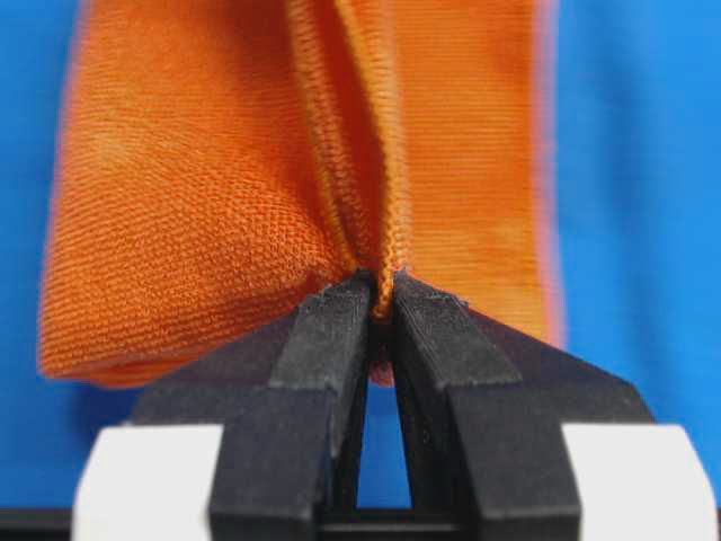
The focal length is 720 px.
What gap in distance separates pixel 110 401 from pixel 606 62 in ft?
0.616

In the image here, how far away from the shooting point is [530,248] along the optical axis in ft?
0.678

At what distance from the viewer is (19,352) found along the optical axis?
21.3cm

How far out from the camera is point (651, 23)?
0.775 ft

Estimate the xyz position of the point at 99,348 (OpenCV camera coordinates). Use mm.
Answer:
(-61, 20, 176)

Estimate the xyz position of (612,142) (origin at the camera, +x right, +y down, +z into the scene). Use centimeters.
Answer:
(8.3, -3.9, 22.5)

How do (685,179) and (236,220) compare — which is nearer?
(236,220)

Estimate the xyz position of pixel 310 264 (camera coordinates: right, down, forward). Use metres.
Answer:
(-0.009, 0.000, 0.171)

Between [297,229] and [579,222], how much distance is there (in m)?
0.094

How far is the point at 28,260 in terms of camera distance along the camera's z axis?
0.221 m

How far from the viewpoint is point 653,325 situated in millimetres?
210

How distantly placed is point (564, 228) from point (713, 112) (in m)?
0.064

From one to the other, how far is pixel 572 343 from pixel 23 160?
18.1 cm

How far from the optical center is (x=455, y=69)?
0.220m

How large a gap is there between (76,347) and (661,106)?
0.621ft

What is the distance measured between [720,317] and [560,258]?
0.049 metres

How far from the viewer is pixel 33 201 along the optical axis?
226 millimetres

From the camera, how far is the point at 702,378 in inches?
8.12

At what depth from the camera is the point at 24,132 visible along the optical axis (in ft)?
0.763

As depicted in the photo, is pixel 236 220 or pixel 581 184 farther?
pixel 581 184
